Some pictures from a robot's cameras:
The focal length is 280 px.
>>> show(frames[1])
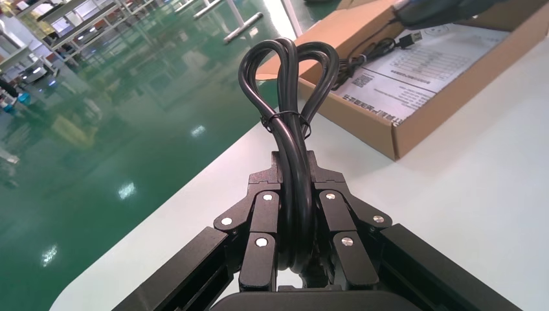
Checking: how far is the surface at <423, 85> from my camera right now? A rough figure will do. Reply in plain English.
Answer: The surface at <423, 85> sits about 0.35 m away.
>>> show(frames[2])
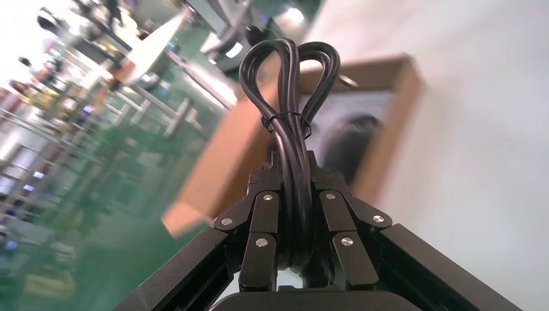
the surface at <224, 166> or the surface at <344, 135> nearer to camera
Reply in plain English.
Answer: The surface at <344, 135>, by the look of it.
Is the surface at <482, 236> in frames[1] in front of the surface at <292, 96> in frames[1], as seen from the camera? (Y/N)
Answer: N
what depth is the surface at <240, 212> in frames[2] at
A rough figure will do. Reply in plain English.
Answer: 0.12 m from the camera.
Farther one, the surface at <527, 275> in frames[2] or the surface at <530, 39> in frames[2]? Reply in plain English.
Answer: I'd go with the surface at <530, 39> in frames[2].
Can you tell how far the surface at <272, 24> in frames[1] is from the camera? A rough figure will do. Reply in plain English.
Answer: 2.39 m.
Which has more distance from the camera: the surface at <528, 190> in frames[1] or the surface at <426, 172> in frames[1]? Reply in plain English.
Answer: The surface at <426, 172> in frames[1] is deeper.
